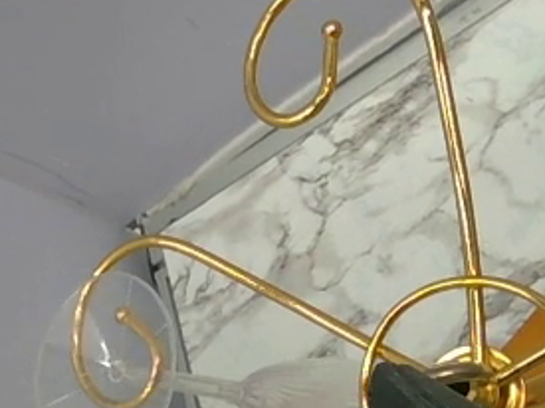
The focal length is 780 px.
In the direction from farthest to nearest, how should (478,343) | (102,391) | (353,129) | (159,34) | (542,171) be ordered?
(353,129), (159,34), (542,171), (102,391), (478,343)

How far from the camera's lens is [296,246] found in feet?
2.06

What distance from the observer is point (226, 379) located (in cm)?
62.0

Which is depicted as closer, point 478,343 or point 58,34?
point 478,343

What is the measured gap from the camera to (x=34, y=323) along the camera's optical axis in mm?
592

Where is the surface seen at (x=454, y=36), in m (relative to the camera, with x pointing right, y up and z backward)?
(0.133, 0.123, -0.610)

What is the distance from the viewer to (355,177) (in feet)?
2.03

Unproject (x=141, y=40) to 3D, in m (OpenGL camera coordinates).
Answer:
(-0.098, 0.121, -0.585)

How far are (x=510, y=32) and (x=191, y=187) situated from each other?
0.984 feet

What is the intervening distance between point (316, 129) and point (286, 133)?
0.107ft

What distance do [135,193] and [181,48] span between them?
18.1cm

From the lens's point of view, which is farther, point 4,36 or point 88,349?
point 4,36

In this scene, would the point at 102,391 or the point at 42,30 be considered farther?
the point at 42,30

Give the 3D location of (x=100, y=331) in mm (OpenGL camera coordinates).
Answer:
(-55, -40, -240)

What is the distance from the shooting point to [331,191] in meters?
0.63

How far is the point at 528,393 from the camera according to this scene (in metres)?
0.20

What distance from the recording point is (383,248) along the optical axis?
0.58m

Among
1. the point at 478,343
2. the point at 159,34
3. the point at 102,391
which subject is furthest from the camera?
the point at 159,34

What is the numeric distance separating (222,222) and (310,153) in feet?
0.32

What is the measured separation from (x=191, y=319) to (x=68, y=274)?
11.4 cm

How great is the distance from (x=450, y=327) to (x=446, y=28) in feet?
0.76

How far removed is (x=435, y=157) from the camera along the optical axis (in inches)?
23.03

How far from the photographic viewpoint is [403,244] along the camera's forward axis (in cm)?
57.5
